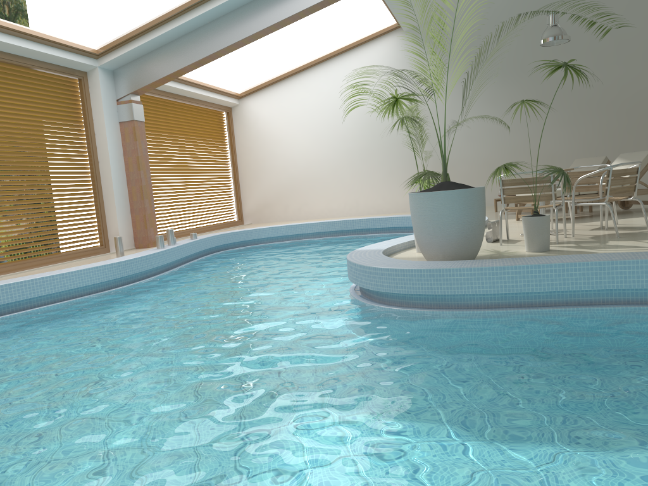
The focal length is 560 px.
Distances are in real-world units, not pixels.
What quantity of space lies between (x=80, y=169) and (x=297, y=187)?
19.1 feet

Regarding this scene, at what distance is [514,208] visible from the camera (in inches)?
233

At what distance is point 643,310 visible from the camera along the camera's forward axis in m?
3.79

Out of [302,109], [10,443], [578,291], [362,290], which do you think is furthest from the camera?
[302,109]

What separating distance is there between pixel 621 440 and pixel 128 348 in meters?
3.19

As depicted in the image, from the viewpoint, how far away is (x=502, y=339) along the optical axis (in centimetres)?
343

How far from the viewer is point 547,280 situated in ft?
13.2

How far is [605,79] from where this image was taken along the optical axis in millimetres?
11807

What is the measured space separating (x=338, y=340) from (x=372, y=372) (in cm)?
71

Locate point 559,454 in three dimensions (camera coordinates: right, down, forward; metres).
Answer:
(0.84, 0.75, 2.00)

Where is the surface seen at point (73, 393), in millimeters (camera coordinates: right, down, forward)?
(-1412, 846, 3159)

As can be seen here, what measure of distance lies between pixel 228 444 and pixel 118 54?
828 cm

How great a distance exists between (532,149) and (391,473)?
1164 cm

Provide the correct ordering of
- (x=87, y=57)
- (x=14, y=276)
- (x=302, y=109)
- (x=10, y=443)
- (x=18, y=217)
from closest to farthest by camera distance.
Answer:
(x=10, y=443) → (x=14, y=276) → (x=18, y=217) → (x=87, y=57) → (x=302, y=109)

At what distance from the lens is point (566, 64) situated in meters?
4.72

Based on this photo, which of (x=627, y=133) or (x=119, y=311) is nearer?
(x=119, y=311)

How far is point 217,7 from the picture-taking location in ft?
27.9

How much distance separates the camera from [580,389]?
256 cm

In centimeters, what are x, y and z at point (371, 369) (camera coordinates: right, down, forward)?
(26, 70, 310)

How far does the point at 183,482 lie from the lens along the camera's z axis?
204 cm

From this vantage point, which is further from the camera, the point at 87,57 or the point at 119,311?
the point at 87,57

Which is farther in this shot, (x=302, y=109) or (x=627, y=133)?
(x=302, y=109)

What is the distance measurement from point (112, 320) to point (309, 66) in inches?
390
